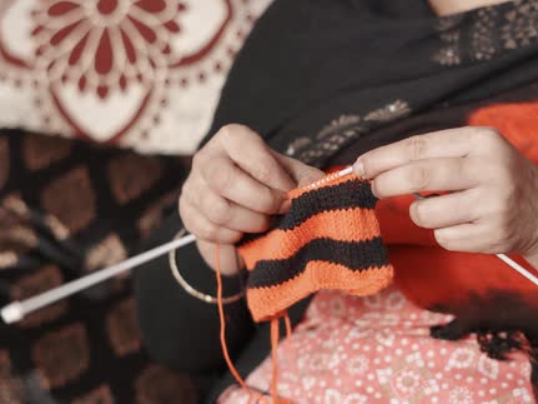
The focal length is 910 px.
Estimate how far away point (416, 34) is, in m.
0.810
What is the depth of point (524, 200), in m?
0.644
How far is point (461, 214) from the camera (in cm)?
63.9
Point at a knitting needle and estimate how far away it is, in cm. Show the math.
Location: (106, 274)
Endpoints: (1, 317), (351, 169)
Size in pixels = sqrt((351 - 1)^2 + (317 - 169)^2) = 380 px
Real size: about 27.9 cm
Depth = focal length * real size / size in pixels = 910 * 27.9 / 380 = 66.8 cm
